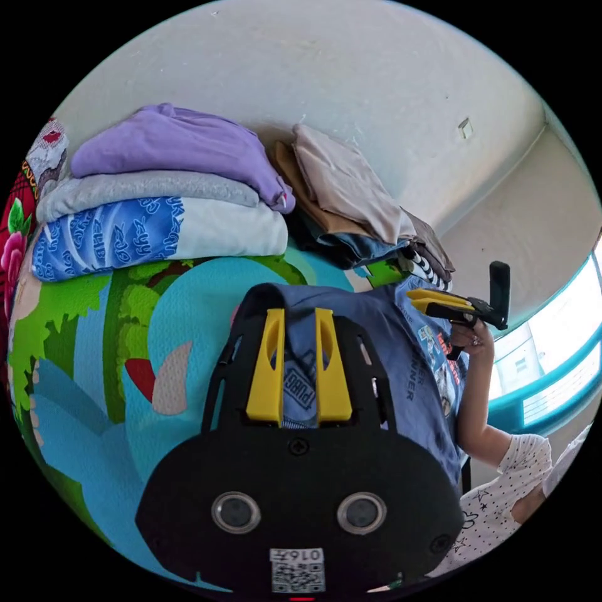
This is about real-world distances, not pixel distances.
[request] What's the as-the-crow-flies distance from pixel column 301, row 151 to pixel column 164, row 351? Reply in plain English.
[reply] The Euclidean distance from pixel column 301, row 151 to pixel column 164, row 351 measures 46.5 centimetres.
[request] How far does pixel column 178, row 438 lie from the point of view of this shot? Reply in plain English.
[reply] The camera is separated from pixel column 178, row 438 by 11.9 centimetres.
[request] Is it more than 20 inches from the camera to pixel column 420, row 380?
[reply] No.
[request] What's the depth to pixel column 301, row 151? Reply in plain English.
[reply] The camera is separated from pixel column 301, row 151 by 31.8 centimetres.
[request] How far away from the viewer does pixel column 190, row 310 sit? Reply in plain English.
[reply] The distance from the camera to pixel column 190, row 310 is 19.4 centimetres.
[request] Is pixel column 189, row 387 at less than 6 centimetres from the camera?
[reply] No.
